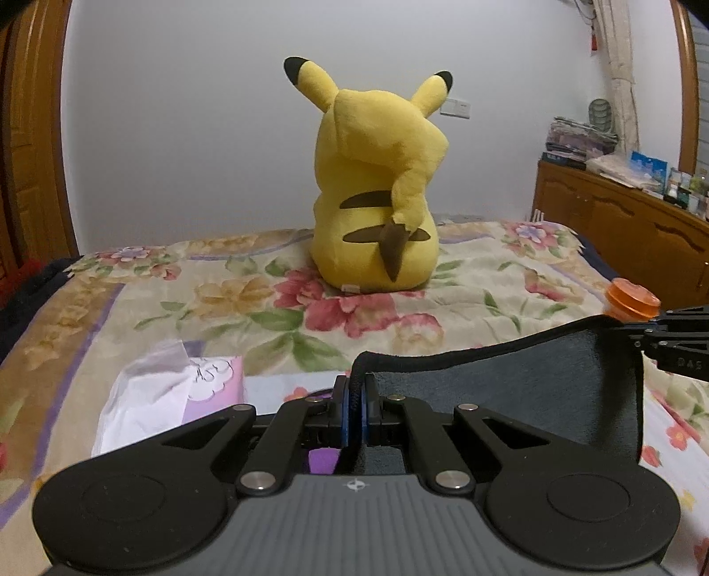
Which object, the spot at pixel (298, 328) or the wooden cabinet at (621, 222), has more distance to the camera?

The wooden cabinet at (621, 222) is farther.

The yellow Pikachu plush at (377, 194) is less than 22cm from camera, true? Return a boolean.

False

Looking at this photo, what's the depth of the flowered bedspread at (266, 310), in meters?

I'd say 0.520m.

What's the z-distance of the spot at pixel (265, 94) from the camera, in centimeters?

That's 119.2cm.

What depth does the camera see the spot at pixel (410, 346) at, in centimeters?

The spot at pixel (410, 346) sits about 45.7cm away.

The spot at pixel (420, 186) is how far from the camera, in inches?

Around 19.2in.

